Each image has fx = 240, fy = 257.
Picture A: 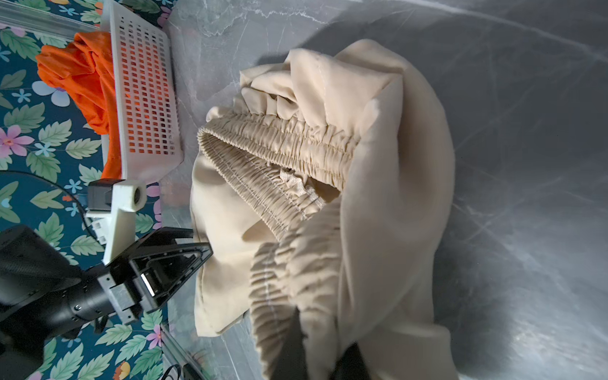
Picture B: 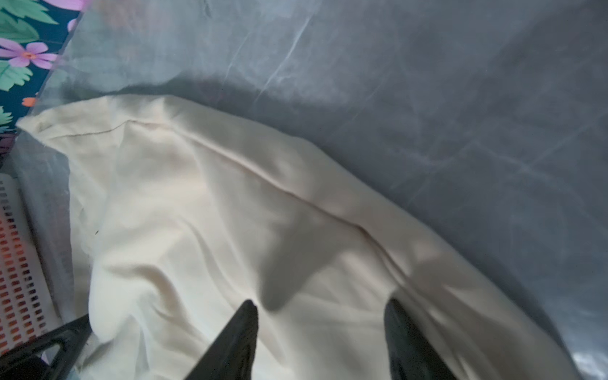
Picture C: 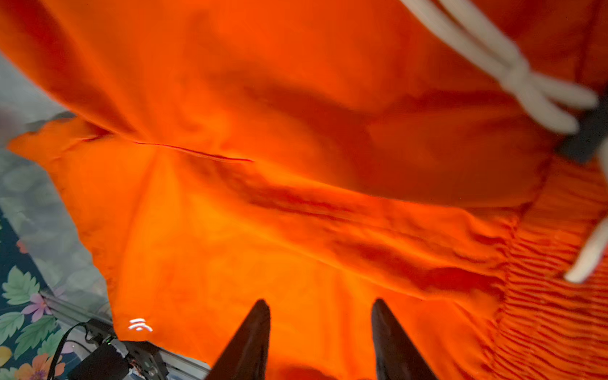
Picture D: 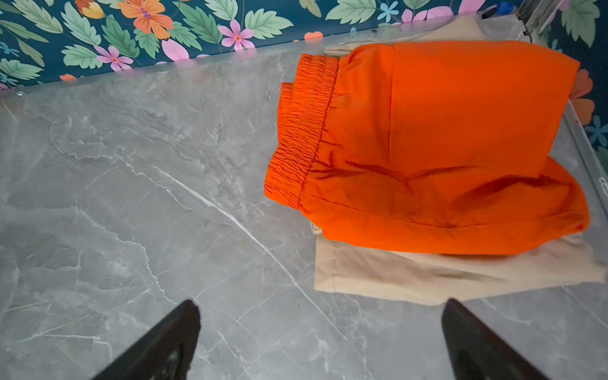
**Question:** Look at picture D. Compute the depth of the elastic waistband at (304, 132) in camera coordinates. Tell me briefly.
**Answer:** 269 millimetres.

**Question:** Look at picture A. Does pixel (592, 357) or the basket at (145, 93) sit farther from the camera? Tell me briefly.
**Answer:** Probably the basket at (145, 93).

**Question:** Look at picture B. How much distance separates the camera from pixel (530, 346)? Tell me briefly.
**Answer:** Estimated at 81 millimetres.

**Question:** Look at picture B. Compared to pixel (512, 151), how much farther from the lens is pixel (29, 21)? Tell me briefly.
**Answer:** 185 millimetres more distance.

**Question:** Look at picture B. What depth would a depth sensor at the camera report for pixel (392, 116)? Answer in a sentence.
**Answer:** It's 99 millimetres away.

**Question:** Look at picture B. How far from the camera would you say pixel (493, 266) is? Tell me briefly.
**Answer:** Estimated at 90 millimetres.

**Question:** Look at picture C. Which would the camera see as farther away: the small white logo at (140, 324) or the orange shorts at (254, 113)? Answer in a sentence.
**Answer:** The small white logo is farther.

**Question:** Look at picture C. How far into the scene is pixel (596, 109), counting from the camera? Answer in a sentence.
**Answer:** The camera is 79 millimetres from pixel (596, 109).

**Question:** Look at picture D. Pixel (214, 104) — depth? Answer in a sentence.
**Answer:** Pixel (214, 104) sits about 385 millimetres away.

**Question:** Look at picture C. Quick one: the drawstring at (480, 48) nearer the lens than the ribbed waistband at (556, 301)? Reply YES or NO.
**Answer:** YES

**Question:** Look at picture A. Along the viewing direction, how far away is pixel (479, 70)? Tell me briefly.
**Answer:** 135 millimetres or so.

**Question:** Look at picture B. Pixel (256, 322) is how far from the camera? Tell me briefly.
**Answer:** Somewhere near 93 millimetres.

